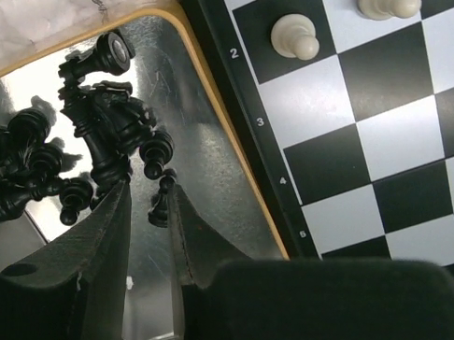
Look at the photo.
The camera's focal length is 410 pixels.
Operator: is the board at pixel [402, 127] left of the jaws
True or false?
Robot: false
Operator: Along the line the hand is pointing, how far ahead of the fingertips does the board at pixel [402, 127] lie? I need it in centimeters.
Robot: Approx. 3.0 centimeters.
